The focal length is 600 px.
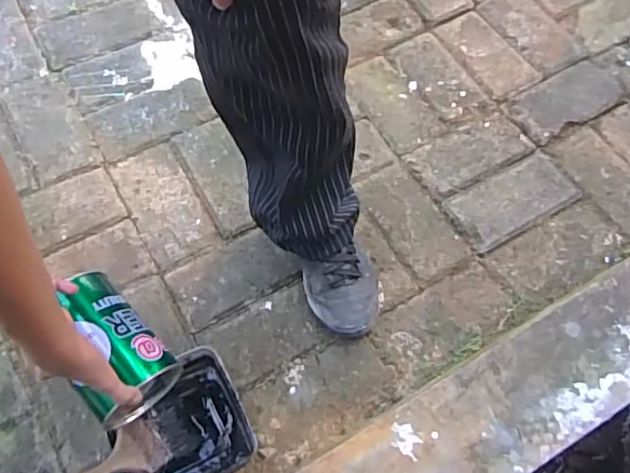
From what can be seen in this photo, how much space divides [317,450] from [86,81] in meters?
0.720

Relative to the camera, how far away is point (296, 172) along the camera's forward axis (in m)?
0.699

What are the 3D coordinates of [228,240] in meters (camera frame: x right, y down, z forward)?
(-0.131, 0.007, 0.914)

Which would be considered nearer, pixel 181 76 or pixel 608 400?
pixel 608 400

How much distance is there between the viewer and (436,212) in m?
0.948

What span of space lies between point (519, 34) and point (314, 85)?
72.2 cm

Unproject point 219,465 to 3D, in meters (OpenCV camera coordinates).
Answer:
(-0.120, 0.289, 0.746)

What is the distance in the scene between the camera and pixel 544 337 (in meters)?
0.676

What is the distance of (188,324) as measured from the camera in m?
0.850

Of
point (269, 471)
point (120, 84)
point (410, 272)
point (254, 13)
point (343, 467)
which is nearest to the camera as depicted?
point (254, 13)

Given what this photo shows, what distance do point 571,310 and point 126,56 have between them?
2.722ft

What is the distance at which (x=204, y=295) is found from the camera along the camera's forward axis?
34.24 inches

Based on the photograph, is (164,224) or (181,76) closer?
(164,224)

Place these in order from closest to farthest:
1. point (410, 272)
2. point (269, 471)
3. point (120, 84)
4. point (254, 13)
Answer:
point (254, 13), point (269, 471), point (410, 272), point (120, 84)

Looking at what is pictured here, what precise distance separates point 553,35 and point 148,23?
74.6cm

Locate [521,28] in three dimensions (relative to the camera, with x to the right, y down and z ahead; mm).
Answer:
(385, -385, 1139)

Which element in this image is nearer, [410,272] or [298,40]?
[298,40]

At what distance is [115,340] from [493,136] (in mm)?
707

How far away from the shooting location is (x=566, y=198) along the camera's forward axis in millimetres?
954

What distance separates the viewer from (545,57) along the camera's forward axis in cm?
110.7

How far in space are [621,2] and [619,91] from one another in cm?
24.6

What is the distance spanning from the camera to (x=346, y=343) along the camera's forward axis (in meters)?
0.831

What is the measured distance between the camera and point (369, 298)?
83.1 centimetres
